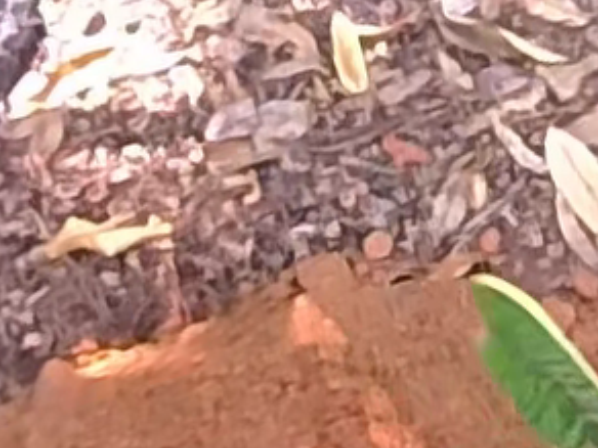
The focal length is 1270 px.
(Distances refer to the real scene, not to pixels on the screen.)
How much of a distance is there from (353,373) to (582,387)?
37.7cm

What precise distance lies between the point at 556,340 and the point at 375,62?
608mm

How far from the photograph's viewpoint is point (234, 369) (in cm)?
93.1

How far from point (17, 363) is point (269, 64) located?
0.340 meters

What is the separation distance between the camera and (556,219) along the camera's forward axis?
1057 mm

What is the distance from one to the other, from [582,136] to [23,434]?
52.0 cm

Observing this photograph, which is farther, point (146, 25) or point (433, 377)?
point (146, 25)

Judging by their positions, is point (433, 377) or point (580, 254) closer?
point (433, 377)

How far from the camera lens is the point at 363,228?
1077 mm

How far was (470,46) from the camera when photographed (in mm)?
1148

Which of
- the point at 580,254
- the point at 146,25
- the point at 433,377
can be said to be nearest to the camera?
the point at 433,377

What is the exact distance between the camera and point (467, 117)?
3.672 feet

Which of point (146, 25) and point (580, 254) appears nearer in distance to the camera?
point (580, 254)

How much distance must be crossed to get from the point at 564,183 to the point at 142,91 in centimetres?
38.8

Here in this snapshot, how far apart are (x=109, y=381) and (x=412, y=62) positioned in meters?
0.410

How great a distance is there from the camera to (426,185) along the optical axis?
3.585 feet

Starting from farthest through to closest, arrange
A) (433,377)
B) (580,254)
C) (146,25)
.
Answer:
1. (146,25)
2. (580,254)
3. (433,377)

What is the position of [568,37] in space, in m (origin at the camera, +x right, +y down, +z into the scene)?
(0.247, -0.172, 1.145)

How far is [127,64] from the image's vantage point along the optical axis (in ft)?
3.842

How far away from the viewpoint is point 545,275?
3.350 ft

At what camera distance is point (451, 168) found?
3.599ft

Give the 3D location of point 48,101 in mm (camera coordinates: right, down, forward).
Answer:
(-218, -109, 1154)

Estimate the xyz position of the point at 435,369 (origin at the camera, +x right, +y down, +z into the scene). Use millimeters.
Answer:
(99, 106, 924)
